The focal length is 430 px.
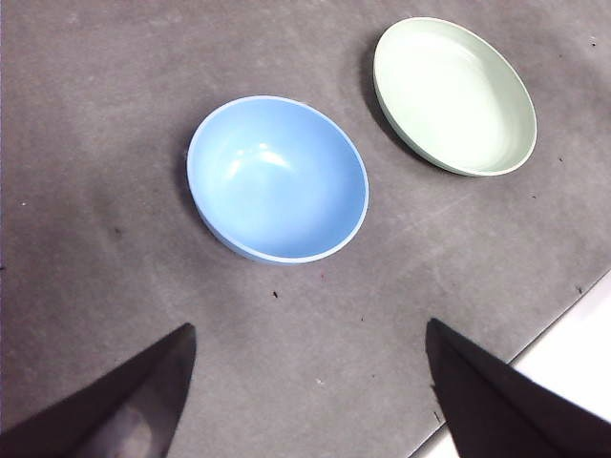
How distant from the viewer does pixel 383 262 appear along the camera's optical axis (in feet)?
1.25

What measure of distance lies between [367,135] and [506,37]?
0.978ft

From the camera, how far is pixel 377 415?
0.33 meters

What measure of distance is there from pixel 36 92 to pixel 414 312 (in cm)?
35.1

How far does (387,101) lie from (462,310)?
0.22 m

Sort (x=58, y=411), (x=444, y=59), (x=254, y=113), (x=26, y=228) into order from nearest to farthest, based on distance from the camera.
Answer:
(x=58, y=411) → (x=26, y=228) → (x=254, y=113) → (x=444, y=59)

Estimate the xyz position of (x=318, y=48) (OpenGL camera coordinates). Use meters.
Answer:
(0.006, 0.190, -0.455)

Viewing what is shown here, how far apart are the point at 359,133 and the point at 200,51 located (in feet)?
0.55

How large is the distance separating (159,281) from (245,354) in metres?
0.08

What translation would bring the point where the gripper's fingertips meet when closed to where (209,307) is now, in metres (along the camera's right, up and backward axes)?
(-0.076, -0.028, -0.193)

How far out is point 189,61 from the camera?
39.4 cm

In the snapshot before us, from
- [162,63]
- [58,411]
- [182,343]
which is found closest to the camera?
[58,411]

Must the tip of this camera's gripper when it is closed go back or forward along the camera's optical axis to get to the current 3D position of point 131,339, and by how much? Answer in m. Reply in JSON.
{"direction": "forward", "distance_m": 0.168}

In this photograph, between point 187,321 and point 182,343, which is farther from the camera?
point 187,321

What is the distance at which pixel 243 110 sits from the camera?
33.3 centimetres

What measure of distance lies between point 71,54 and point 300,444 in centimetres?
35.3

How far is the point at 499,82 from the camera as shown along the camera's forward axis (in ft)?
1.68

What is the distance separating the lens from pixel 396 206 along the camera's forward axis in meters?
0.41

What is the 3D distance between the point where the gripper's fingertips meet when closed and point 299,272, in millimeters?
230

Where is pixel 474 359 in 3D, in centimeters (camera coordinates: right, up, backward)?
(3.6, -2.9, -9.6)

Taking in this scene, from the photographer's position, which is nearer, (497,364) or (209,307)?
(497,364)

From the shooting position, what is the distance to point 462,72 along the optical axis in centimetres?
51.4

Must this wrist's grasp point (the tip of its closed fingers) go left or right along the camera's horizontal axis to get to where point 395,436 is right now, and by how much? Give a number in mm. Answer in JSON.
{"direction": "right", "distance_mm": 61}

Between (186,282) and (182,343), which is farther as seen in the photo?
(186,282)

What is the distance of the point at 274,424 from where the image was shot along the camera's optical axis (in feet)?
0.99

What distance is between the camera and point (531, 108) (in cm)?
49.0

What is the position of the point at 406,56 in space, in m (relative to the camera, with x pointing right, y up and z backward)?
(0.105, 0.194, -0.487)
